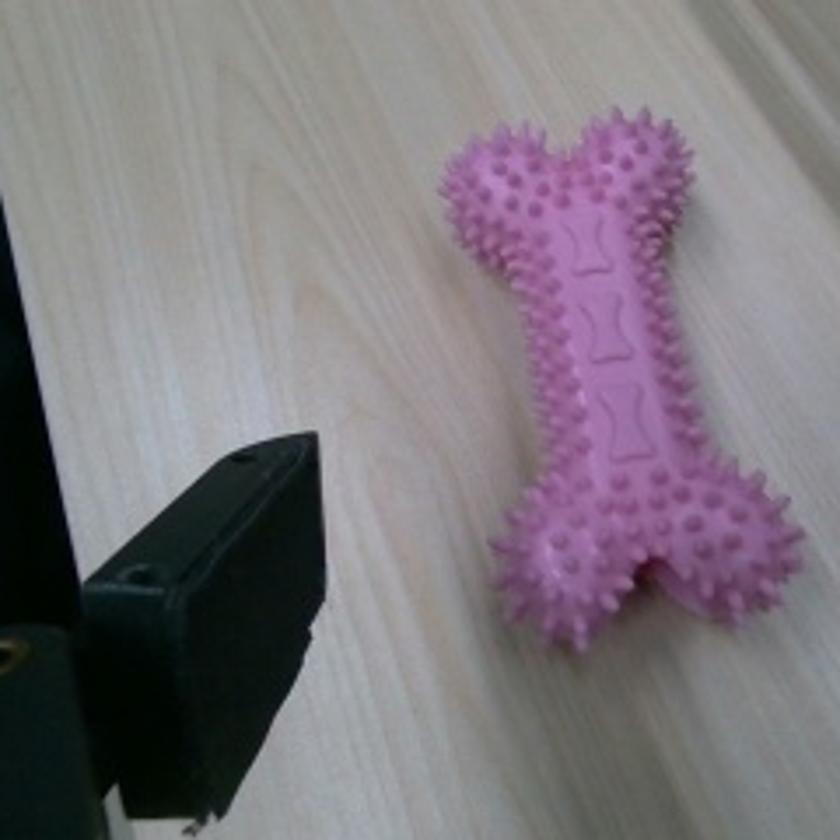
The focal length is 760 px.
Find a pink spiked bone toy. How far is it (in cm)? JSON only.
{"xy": [638, 505], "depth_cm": 14.2}
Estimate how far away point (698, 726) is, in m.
0.153
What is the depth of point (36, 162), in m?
0.215
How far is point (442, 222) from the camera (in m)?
0.200
